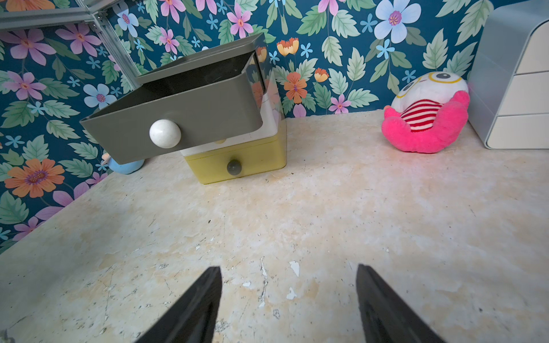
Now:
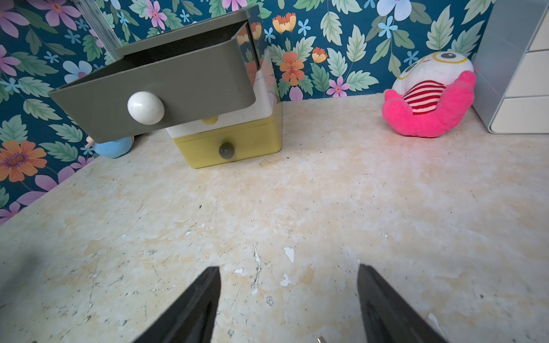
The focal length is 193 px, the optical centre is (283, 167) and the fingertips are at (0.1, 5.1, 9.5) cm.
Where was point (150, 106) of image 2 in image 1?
[169, 132]
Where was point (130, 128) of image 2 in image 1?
[150, 151]
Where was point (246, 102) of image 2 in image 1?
[254, 126]
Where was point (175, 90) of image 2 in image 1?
[191, 117]
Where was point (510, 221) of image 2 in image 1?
[508, 235]
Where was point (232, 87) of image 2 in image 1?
[241, 114]
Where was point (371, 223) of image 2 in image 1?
[373, 238]
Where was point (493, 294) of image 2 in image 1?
[492, 308]
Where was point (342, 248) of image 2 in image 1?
[345, 262]
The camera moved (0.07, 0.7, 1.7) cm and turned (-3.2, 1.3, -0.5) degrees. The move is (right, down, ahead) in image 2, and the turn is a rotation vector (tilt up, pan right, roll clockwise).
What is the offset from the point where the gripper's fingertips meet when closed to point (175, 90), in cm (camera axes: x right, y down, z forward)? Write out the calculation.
In image 1: (191, 117)
Lens distortion: small, but non-square pixels can throw off triangulation
Depth: about 18.9 cm
Right of the camera: about -10.7 cm
Down from the camera: about -7.1 cm
Offset = (right, down, depth) - fingertips = (-10.7, -7.1, 18.9) - (0.1, 5.1, 9.5) = (-10.8, -12.2, 9.4) cm
Between the fingers? no
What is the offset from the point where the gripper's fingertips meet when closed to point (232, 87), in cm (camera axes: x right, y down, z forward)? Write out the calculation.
In image 1: (241, 114)
Lens distortion: small, but non-square pixels can throw off triangulation
Depth: about 19.0 cm
Right of the camera: about -5.1 cm
Down from the camera: about -7.3 cm
Offset = (right, down, depth) - fingertips = (-5.1, -7.3, 19.0) - (0.1, 5.1, 9.5) = (-5.2, -12.4, 9.5) cm
Between the fingers? no
